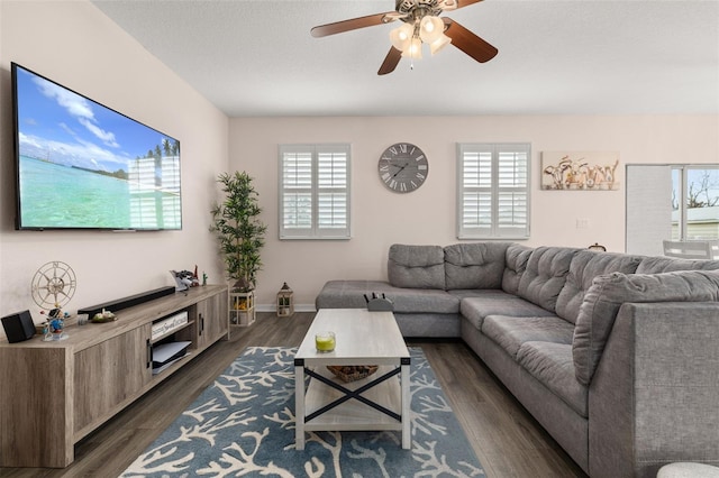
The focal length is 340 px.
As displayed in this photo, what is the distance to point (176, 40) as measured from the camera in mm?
2777

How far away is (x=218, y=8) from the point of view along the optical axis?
2383 millimetres

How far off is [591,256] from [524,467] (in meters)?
1.63

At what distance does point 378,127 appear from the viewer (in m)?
4.60

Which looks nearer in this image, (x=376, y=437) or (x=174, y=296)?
(x=376, y=437)

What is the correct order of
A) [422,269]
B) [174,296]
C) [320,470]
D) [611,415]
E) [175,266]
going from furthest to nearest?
[422,269] > [175,266] > [174,296] > [320,470] > [611,415]

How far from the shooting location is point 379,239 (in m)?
4.64

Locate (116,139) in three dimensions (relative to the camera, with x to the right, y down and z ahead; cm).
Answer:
(-173, -71, 240)

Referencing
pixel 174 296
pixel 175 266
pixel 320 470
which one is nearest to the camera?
pixel 320 470

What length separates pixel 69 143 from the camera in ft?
6.54

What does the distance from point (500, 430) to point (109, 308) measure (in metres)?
2.56

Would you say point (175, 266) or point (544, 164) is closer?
point (175, 266)

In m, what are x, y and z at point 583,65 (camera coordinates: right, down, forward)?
(2.14, -1.66, 3.22)

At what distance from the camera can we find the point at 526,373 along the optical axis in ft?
6.68

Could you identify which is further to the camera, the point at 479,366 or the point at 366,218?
the point at 366,218

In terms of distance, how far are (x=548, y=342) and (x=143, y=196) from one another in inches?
124

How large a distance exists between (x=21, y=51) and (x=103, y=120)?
1.69 ft

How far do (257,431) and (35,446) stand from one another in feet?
3.36

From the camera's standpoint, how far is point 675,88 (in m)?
3.72

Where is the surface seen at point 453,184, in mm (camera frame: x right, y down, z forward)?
(1283, -745, 4609)

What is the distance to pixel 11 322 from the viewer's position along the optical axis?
5.35 feet

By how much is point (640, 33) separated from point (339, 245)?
143 inches

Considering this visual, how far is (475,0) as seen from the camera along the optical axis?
1624 mm
